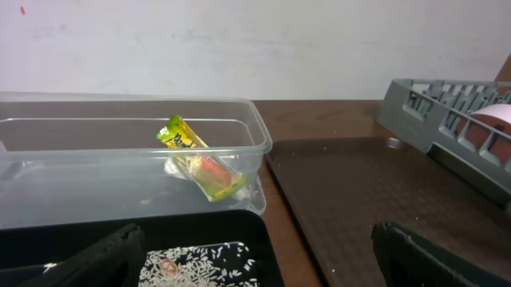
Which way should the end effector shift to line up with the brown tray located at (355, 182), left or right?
right
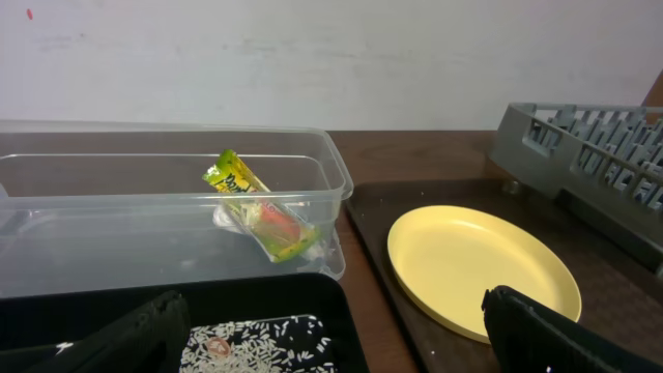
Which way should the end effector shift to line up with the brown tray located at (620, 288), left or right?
right
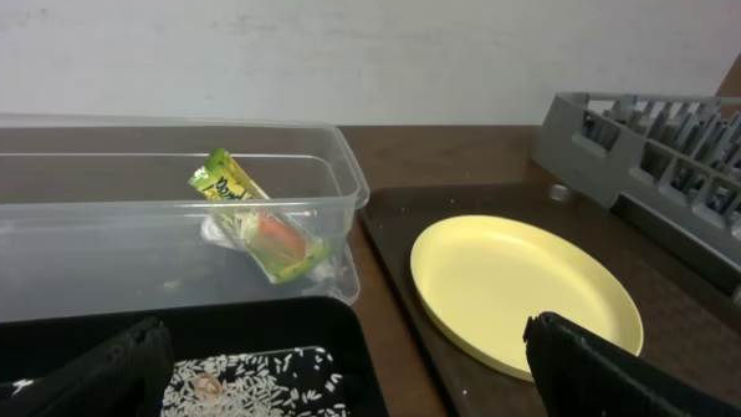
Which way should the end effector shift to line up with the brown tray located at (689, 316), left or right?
right
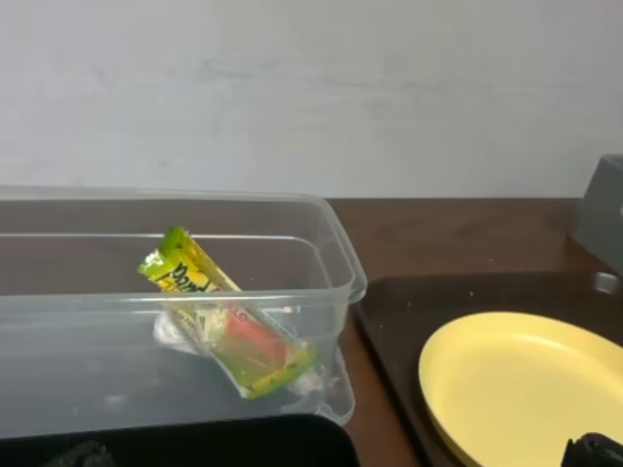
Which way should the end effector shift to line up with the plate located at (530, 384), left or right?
right
